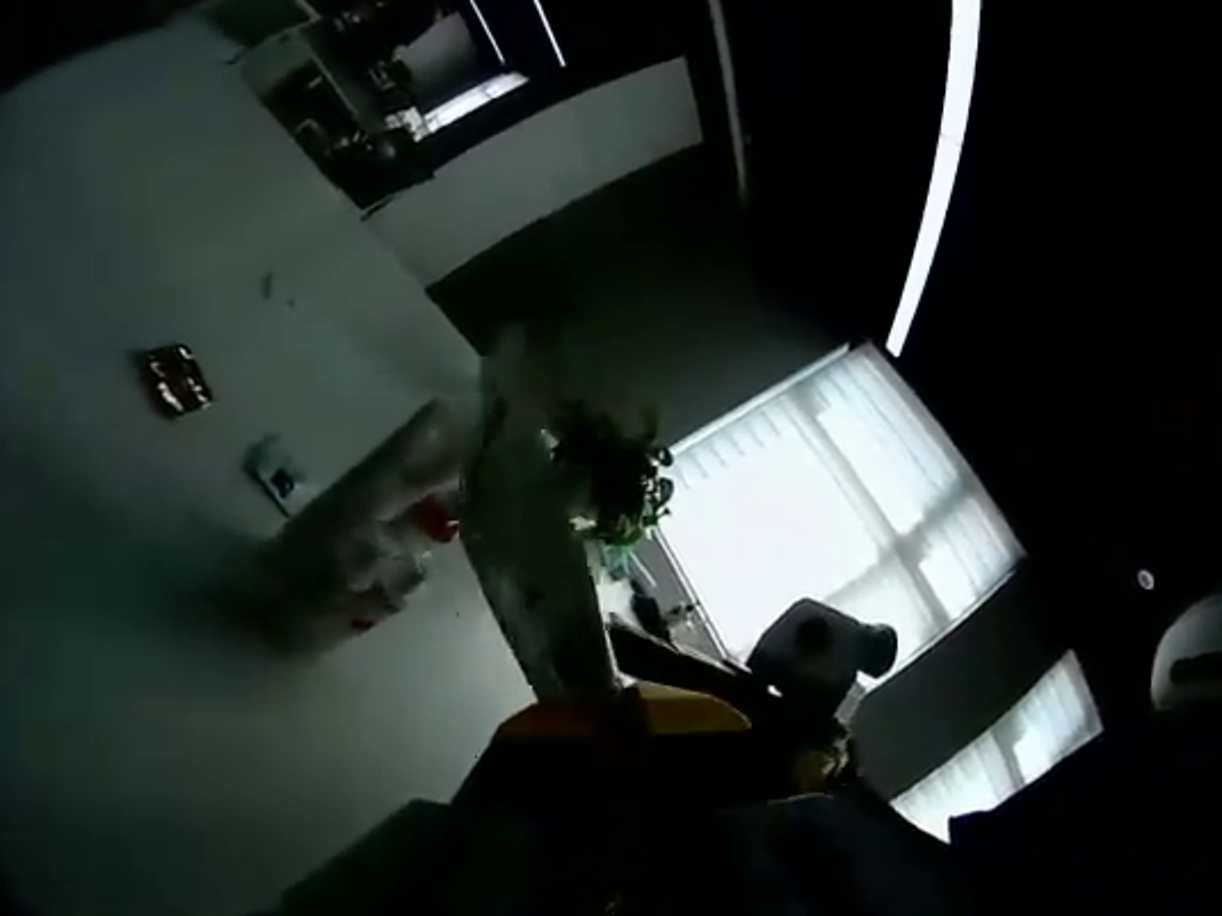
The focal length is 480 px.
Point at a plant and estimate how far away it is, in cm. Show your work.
Position in the image: (613, 467)
Opposite edges: (608, 416), (618, 545)
Apparent size = √((618 - 608)² + (545 - 416)²) = 129 px
Actual size ≈ 32.8 cm
Depth = focal length × actual size / apparent size = 480 × 32.8 / 129 = 122.0 cm
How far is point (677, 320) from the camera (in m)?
3.05
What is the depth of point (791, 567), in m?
2.43
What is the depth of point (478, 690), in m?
0.46
